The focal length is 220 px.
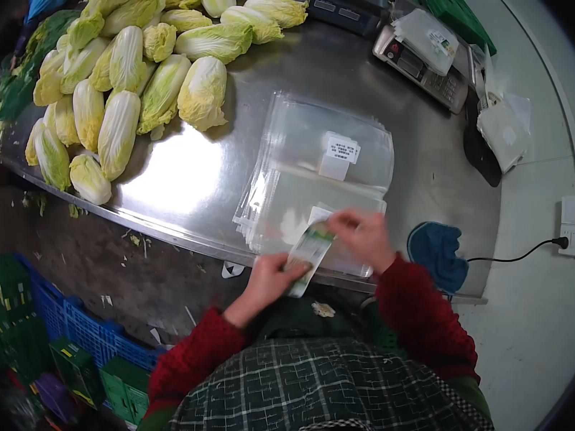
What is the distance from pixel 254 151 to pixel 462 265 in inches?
25.81

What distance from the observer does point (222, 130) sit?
1.467 ft

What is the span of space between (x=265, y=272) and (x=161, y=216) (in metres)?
0.270

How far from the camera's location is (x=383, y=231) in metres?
0.303

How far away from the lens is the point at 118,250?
42.80 inches

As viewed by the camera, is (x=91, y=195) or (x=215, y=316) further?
(x=91, y=195)

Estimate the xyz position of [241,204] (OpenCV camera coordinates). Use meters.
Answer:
(-0.095, -0.023, 0.448)

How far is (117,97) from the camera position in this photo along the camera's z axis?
30.5 centimetres

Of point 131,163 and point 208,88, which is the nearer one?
point 208,88

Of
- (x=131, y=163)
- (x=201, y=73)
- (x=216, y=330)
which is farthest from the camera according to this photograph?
(x=131, y=163)

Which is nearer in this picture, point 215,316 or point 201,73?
point 215,316

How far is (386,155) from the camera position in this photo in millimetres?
447

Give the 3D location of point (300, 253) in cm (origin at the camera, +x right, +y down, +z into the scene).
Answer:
(2.2, 6.3, 36.6)

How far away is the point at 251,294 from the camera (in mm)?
328

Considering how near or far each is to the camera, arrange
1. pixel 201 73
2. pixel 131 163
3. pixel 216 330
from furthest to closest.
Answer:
pixel 131 163, pixel 201 73, pixel 216 330

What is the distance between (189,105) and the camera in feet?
1.114

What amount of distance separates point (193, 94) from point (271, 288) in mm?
376

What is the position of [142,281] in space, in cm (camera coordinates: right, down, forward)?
(-90.4, 41.3, 111.7)

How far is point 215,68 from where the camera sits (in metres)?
0.364

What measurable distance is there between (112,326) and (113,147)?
4.607ft

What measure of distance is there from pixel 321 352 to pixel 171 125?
53.7cm

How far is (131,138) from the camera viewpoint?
0.369 meters

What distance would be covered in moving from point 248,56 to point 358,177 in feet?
1.410
